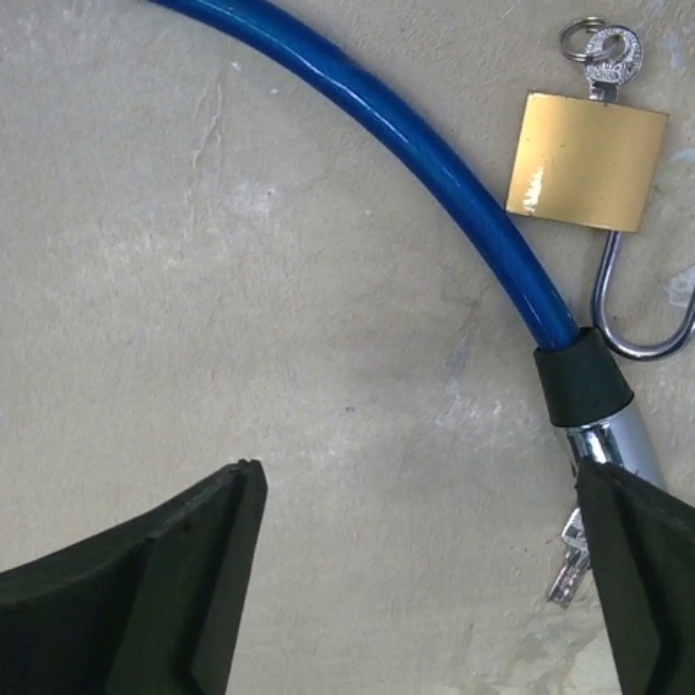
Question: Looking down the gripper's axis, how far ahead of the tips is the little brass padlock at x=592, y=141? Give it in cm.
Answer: 6.7

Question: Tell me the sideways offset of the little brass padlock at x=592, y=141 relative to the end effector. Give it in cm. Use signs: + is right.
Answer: +4.3

